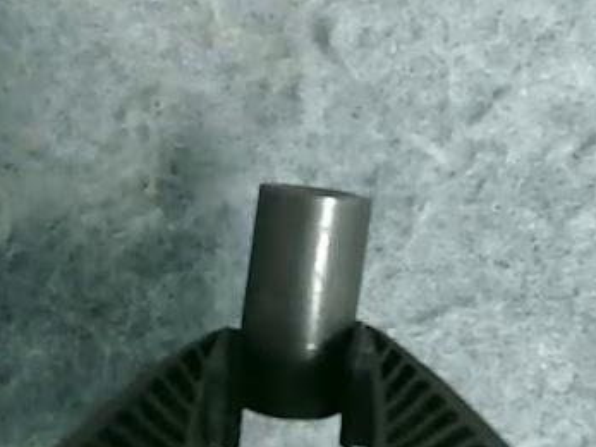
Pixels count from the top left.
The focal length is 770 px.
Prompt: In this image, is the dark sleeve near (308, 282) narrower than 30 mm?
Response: yes

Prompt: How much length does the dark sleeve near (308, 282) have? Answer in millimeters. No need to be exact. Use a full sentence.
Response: End to end, the dark sleeve near (308, 282) spans about 37 mm.

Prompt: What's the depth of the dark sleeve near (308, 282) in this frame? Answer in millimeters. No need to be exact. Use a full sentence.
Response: The dark sleeve near (308, 282) lies at roughly 121 mm from the camera.

